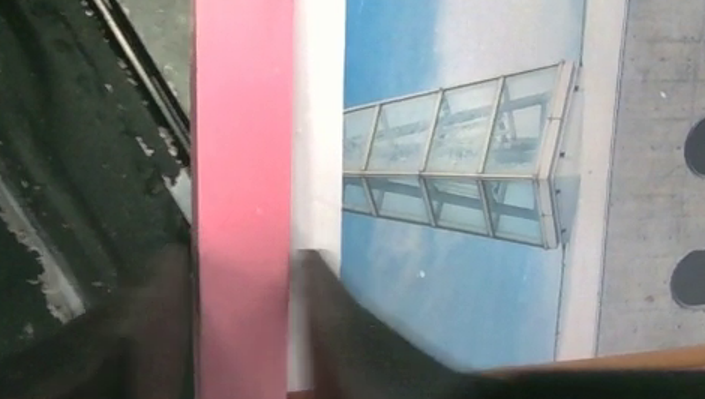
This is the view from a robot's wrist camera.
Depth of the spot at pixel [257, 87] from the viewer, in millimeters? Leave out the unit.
134

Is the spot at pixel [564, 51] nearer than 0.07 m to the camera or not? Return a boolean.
false

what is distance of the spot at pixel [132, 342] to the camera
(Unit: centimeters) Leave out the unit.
8.5

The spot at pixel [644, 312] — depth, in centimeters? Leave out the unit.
20.1

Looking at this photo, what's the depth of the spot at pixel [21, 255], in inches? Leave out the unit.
9.0

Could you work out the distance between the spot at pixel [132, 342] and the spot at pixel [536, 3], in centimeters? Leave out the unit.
12.5

